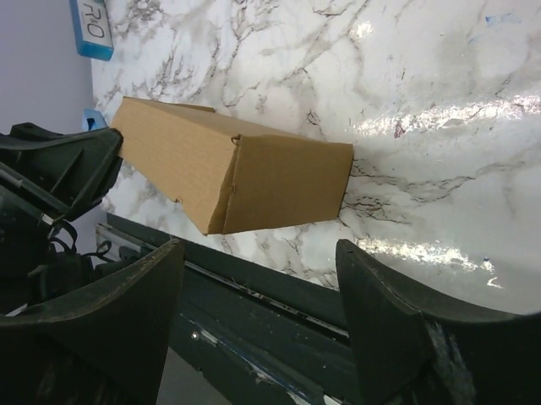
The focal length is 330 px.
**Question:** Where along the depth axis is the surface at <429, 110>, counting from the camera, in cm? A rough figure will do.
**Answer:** 18 cm

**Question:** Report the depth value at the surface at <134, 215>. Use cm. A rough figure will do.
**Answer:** 55 cm

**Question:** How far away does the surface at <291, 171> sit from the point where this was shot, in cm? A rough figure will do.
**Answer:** 18 cm

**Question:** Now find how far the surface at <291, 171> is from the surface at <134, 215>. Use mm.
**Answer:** 443 mm

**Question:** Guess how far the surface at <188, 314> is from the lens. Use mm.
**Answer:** 418 mm

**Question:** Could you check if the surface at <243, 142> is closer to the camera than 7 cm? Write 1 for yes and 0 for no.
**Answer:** 0

